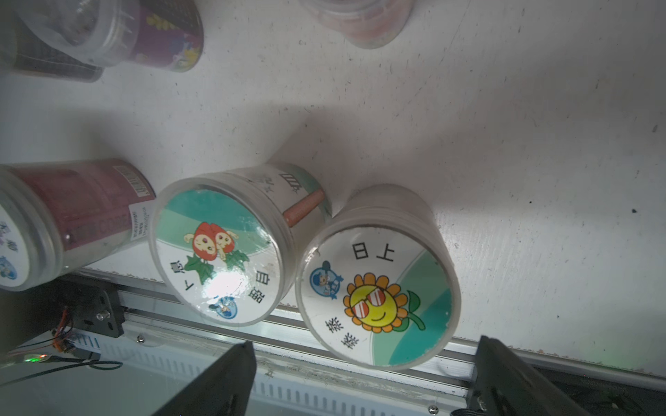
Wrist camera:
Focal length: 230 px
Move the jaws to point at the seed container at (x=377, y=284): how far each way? 1.0 centimetres right, 2.1 centimetres up
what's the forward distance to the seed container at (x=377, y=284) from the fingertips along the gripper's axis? About 1.4 centimetres
